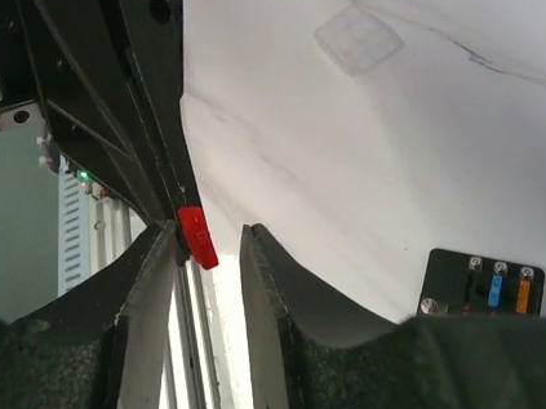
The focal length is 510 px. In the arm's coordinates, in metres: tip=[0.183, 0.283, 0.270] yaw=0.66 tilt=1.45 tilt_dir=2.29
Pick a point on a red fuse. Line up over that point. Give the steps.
Red fuse: pixel (196, 236)
Going straight down, the gripper lands at: (201, 236)
Offset right in the image ≈ -0.002 m
Offset up in the image ≈ 0.000 m
Image right, in the arm's axes = (cos(yaw), sin(yaw)) = (cos(0.66), sin(0.66)) = (0.790, 0.613)
Image up, in the arm's axes = (-sin(yaw), cos(yaw)) = (-0.613, 0.790)
Move = offset right · image right + offset up · image up = -0.002 · (0.790, 0.613) + 0.000 · (-0.613, 0.790) = (-0.002, -0.001) m
Target = tip + move = (0.183, 0.283) + (-0.002, -0.001) = (0.181, 0.282) m
Distance to move = √((-0.002)² + (-0.001)²) = 0.002 m
Lined up before moving (within 0.02 m)? 0.002 < 0.02, so yes
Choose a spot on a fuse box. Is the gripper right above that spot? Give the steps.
Fuse box: pixel (480, 284)
Going straight down, the gripper lands at: (201, 236)
Offset right in the image ≈ 0.085 m
Offset up in the image ≈ 0.048 m (measured in the arm's xy plane; from this camera angle, the point appears below the landing spot)
Image right, in the arm's axes = (cos(yaw), sin(yaw)) = (cos(0.66), sin(0.66)) = (0.790, 0.613)
Image up, in the arm's axes = (-sin(yaw), cos(yaw)) = (-0.613, 0.790)
Move = offset right · image right + offset up · image up = 0.085 · (0.790, 0.613) + 0.048 · (-0.613, 0.790) = (0.038, 0.090) m
Target = tip + move = (0.183, 0.283) + (0.038, 0.090) = (0.221, 0.373) m
Distance to move = √(0.038² + 0.090²) = 0.098 m
Lined up (within 0.02 m)? 0.098 ≥ 0.02, so no
